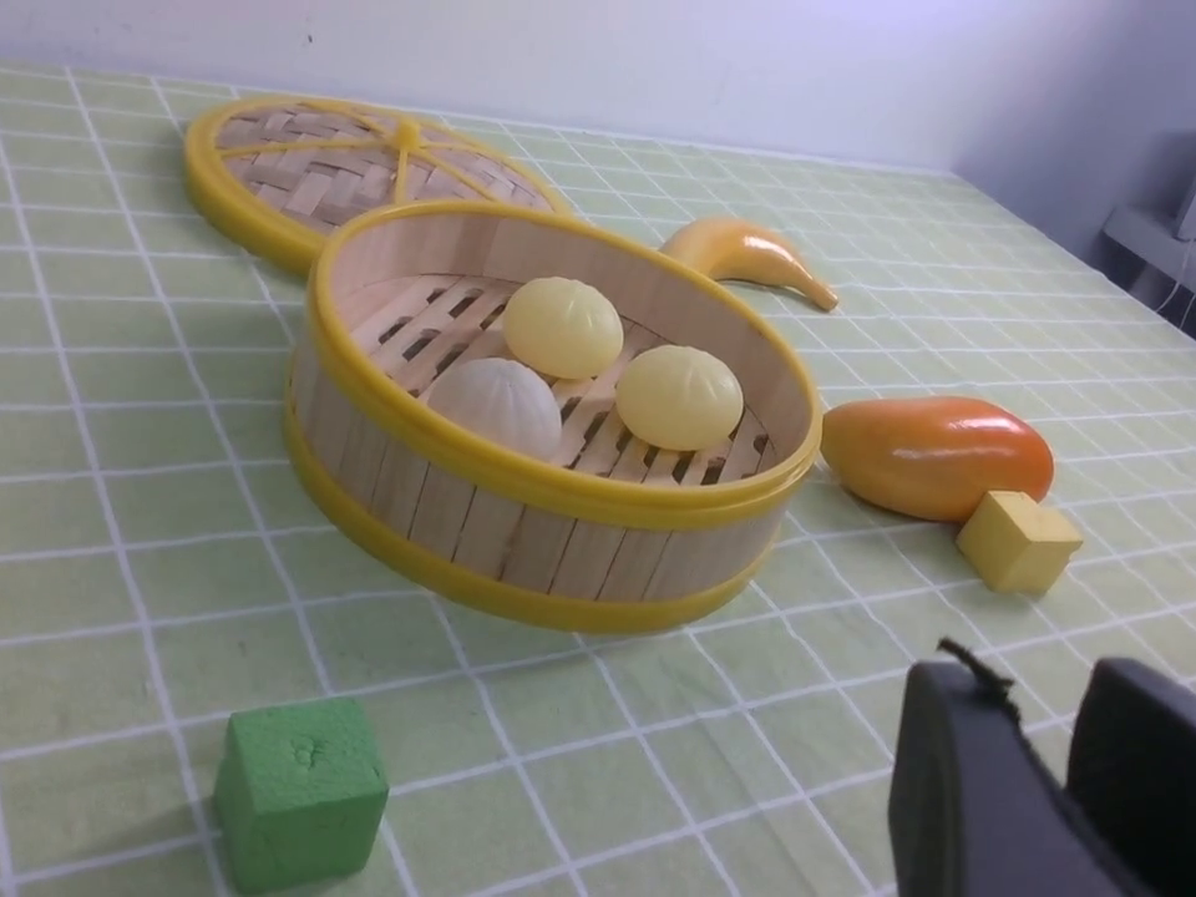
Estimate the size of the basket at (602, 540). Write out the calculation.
Real size ≈ 18.8 cm
Opposite edges: (306, 332), (783, 511)
Size in the image = √((783 − 306)² + (511 − 332)²) = 509 px
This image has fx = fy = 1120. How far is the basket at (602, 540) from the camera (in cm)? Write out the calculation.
Depth = focal length × real size / size in the image = 1120 × 18.8 / 509 = 41.4 cm
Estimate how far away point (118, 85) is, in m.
0.67
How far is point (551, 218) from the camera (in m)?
0.54
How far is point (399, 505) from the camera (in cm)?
39.1
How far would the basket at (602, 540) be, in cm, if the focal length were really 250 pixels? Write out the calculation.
Depth = focal length × real size / size in the image = 250 × 18.8 / 509 = 9.2 cm
